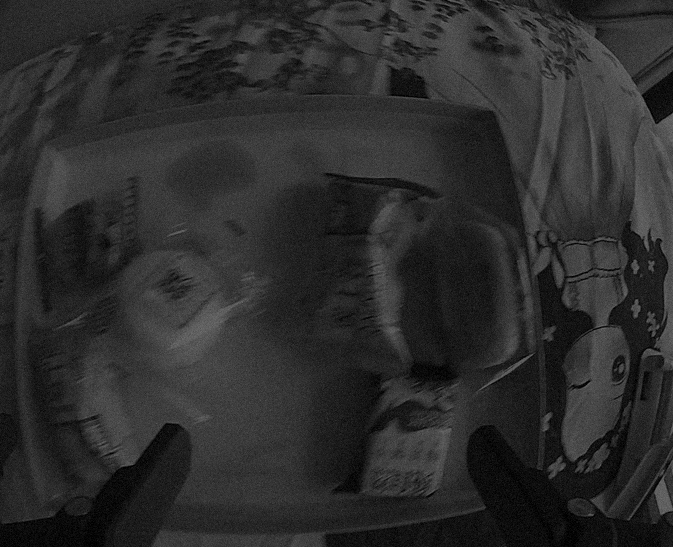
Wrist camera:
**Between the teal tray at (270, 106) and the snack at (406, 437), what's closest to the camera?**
the snack

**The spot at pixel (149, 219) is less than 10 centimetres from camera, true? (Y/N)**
N

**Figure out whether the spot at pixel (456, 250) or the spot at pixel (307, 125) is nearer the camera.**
the spot at pixel (456, 250)

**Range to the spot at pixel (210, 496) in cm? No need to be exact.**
around 18 centimetres

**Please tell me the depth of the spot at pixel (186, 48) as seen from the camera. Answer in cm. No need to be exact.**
around 24 centimetres

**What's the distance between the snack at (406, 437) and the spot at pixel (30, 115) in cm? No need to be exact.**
around 36 centimetres

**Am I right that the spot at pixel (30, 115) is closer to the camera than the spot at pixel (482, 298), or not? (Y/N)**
N

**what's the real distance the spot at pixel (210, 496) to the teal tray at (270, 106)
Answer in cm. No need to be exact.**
around 23 centimetres

